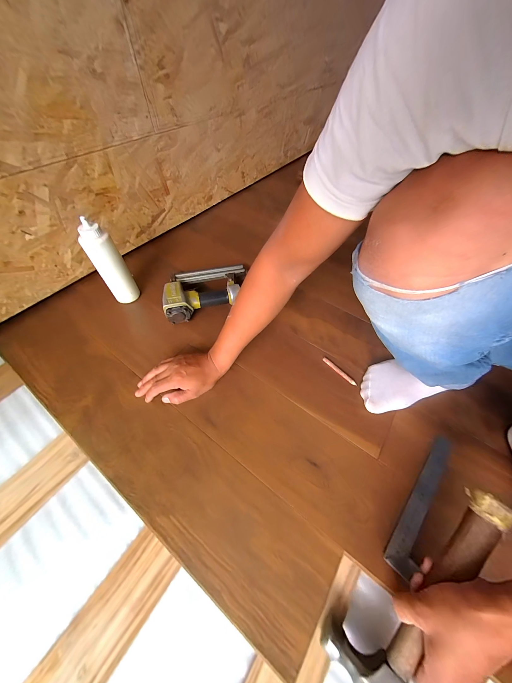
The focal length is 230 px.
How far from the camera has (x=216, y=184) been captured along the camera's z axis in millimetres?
858

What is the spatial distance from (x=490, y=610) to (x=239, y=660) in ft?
1.02

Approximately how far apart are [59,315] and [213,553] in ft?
2.02

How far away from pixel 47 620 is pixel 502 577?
632mm

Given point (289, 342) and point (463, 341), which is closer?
point (463, 341)

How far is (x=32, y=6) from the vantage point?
0.36 m

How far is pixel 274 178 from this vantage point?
1.08 metres

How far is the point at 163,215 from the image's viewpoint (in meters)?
0.75

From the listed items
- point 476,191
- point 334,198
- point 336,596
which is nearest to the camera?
point 476,191

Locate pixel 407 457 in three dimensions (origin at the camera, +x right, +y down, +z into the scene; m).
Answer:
(0.282, 0.215, 0.424)

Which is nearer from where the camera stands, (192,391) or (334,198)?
(334,198)

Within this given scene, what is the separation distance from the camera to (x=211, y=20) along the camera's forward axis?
571 mm

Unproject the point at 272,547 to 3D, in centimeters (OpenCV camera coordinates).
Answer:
(2.5, 31.1, 34.3)

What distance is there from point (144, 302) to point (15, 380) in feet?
1.02

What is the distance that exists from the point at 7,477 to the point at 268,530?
45.3 centimetres

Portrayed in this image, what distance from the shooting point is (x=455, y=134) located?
14.1cm

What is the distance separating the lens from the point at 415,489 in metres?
0.39

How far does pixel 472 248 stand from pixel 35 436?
2.209ft

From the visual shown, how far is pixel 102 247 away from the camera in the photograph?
0.48 m

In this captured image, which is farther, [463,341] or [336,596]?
[336,596]

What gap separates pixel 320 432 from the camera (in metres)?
0.45

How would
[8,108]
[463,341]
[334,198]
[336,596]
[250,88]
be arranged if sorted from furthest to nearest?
[250,88] → [8,108] → [336,596] → [463,341] → [334,198]

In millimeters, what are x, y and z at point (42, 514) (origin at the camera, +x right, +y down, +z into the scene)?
(-344, 278, 367)
